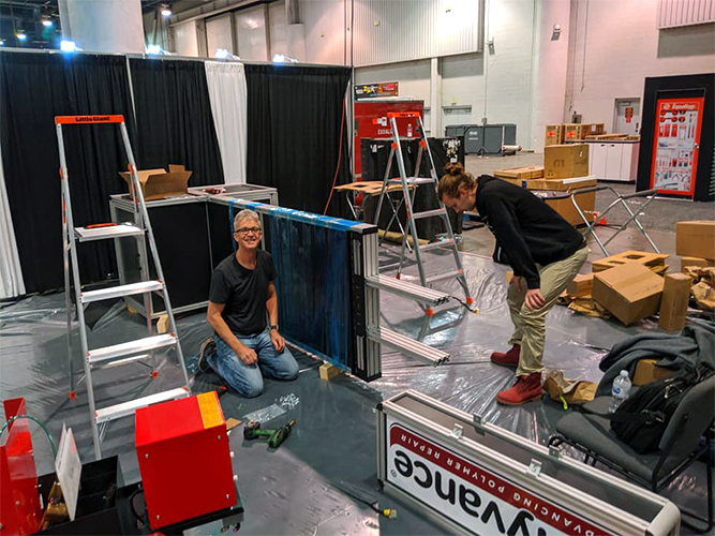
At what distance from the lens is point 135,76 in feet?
18.3

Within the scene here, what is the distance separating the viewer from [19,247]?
5383 mm

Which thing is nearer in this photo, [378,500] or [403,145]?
[378,500]

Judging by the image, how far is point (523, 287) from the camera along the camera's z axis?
3.34 m

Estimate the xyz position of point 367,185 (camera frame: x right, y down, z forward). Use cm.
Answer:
(12, -103, 670)

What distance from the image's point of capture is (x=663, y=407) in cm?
206

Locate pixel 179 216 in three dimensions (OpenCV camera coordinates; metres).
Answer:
(-1.54, -0.45, 4.62)

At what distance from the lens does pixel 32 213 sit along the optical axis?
211 inches

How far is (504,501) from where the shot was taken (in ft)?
6.18

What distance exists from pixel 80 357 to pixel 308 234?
2.08 meters

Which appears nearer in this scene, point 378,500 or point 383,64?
point 378,500

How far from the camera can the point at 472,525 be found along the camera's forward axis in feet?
6.75

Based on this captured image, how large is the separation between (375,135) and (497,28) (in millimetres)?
6423

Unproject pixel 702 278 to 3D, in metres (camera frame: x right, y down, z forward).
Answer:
(3.12, 0.09, 4.84)

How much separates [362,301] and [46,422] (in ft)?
6.59

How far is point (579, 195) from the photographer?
25.0 ft

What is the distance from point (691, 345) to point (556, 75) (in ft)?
41.6

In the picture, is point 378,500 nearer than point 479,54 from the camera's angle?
Yes

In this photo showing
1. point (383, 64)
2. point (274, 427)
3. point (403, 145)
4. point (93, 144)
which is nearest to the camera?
point (274, 427)

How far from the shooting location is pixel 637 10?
1227cm

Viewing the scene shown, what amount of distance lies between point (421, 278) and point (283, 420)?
6.77 ft

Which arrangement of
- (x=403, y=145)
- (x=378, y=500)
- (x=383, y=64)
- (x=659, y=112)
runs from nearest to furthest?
1. (x=378, y=500)
2. (x=403, y=145)
3. (x=659, y=112)
4. (x=383, y=64)

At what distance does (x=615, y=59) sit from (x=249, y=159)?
10.4 m
